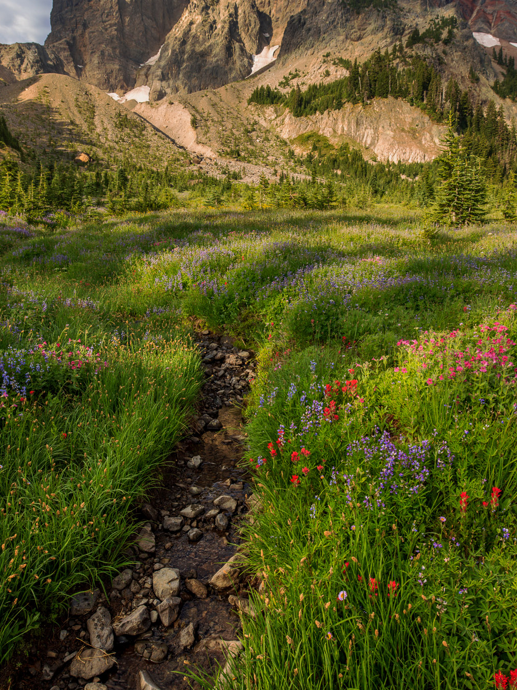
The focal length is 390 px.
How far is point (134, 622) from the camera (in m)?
2.844
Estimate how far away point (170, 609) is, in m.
2.951
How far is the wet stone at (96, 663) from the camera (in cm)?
258.0
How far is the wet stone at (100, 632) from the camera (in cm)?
277.5
